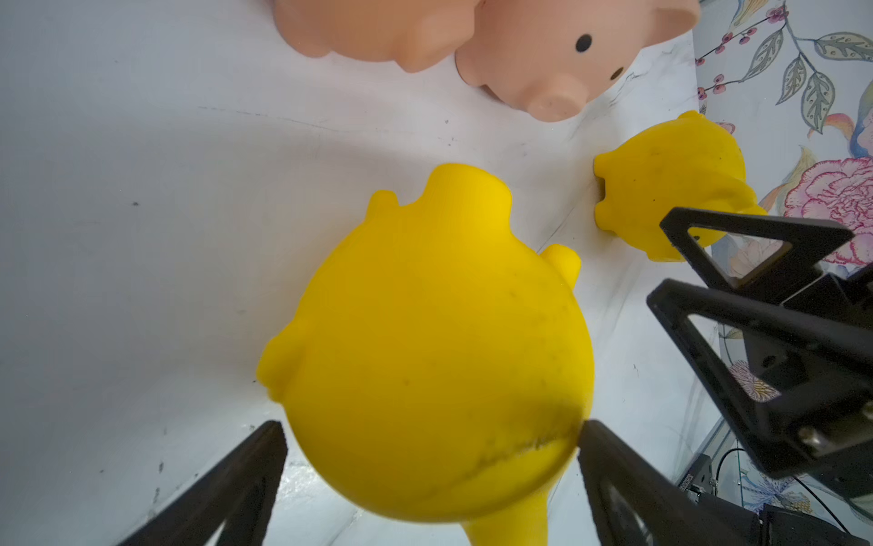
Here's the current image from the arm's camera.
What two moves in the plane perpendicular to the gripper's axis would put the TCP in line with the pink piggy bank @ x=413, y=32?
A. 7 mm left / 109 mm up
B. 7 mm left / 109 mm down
A
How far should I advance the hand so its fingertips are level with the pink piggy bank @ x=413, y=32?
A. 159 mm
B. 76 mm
B
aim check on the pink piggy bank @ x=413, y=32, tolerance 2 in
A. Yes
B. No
B
